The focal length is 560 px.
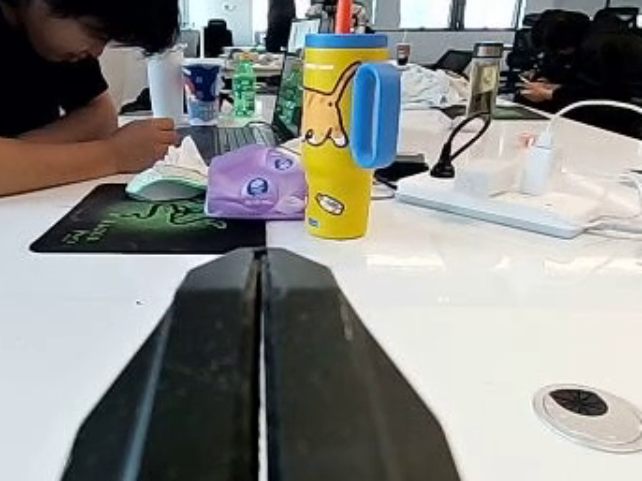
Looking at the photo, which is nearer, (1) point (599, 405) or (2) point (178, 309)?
(2) point (178, 309)

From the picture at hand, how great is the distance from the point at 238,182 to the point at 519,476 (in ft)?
1.436

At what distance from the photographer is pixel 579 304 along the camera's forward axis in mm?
484

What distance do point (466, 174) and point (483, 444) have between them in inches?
16.72

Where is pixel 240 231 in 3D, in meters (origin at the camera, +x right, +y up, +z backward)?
(-0.089, 0.010, -0.619)

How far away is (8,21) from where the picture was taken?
0.788 m

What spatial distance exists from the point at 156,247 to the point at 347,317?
0.513 meters

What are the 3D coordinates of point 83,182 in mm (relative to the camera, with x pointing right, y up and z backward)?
(-348, 85, -792)

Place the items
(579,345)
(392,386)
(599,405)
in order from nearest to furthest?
1. (392,386)
2. (599,405)
3. (579,345)

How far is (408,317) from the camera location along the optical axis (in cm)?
44.5

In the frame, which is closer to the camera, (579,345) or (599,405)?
(599,405)

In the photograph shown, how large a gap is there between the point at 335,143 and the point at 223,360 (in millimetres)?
518

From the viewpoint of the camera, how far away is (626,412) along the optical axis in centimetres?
34.4

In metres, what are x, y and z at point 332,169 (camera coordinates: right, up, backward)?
(0.011, 0.073, -0.584)

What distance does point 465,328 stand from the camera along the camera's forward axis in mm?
433

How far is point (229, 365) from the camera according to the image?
6.5 cm

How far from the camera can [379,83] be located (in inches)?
20.25

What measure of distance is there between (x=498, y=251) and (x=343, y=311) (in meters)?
0.551

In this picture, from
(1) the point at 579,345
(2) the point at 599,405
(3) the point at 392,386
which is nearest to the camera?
(3) the point at 392,386

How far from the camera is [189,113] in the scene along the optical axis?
4.018 feet

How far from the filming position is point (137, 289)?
0.465 meters

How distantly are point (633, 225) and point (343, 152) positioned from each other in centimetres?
34.0
